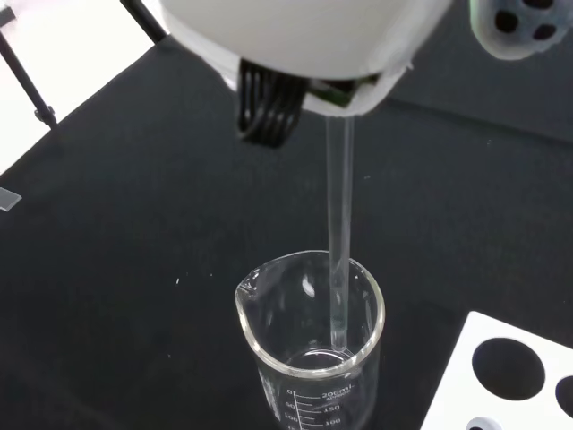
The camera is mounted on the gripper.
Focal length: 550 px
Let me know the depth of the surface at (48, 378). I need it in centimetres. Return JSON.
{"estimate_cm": 35.4}
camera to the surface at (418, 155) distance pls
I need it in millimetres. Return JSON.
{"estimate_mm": 455}
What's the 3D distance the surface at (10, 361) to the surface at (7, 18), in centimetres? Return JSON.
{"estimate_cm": 199.0}
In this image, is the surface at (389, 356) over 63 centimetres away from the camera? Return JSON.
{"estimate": false}
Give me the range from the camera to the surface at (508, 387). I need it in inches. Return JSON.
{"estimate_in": 9.2}
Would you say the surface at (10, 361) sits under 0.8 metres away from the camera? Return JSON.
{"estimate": true}
